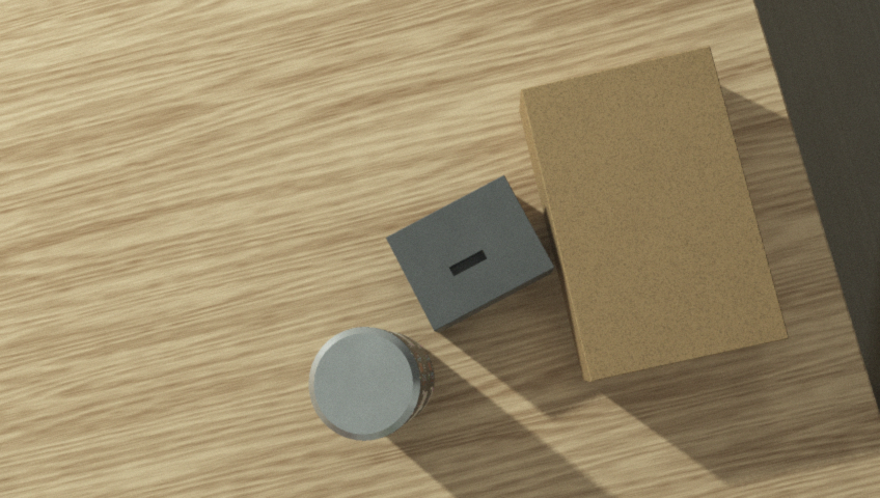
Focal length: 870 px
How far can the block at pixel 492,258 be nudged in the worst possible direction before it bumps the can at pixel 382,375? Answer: 1.5 centimetres
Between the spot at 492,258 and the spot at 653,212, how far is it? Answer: 11.1 centimetres
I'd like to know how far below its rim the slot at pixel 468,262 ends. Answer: 1.3 centimetres
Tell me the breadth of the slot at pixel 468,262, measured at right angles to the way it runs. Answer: 0.7 centimetres
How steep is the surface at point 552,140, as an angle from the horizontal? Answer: 0°
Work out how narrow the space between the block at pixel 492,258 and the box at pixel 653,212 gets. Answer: 0.5 centimetres
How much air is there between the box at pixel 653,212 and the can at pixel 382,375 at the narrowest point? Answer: 10.2 centimetres
